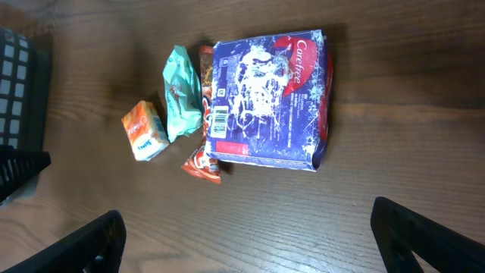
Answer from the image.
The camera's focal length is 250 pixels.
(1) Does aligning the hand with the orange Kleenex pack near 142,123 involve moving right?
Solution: No
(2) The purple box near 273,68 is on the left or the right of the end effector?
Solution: right
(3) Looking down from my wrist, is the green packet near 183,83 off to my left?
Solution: Yes
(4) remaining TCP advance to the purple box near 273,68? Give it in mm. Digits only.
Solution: 157
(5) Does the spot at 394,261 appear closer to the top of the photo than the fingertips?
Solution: No
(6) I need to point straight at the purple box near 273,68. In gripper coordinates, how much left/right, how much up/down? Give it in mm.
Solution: right 30, up 34
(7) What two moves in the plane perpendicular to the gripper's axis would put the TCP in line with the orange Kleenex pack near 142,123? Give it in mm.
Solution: left 138, down 56
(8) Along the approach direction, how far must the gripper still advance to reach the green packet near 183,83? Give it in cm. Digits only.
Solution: 24.1
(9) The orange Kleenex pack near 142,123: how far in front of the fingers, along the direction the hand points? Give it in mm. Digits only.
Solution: 244
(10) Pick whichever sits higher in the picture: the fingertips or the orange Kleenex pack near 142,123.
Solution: The orange Kleenex pack near 142,123
